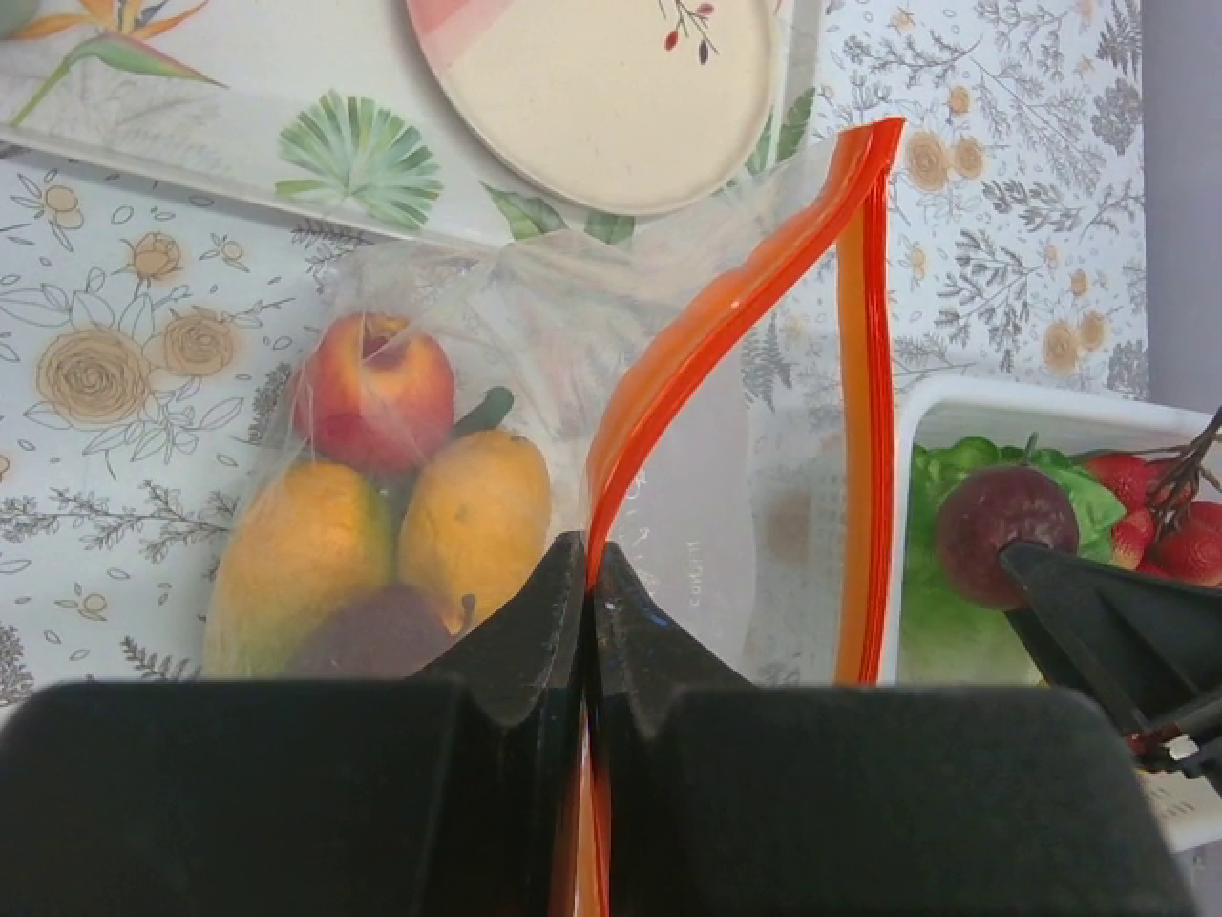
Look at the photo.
- Please check if the red apple @ (373, 394)'s width goes beyond 8 cm. Answer yes or no.
- no
- I'd like the distance from the camera to the red apple @ (373, 394).
- 28.6 cm
